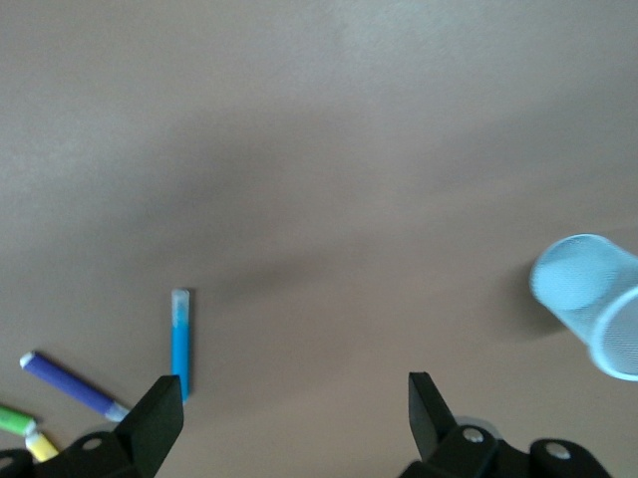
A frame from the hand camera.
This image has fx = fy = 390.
Which side of the blue cup located at (583, 278), left or right from the camera's view, can a gripper come in from sideways with no risk of bumping the blue marker located at (180, 348)? Answer: Right.
If the blue marker located at (180, 348) and the blue cup located at (583, 278) are sorted by x with reverse=True, which ends up last, the blue cup located at (583, 278) or the blue marker located at (180, 348)? Answer: The blue marker.
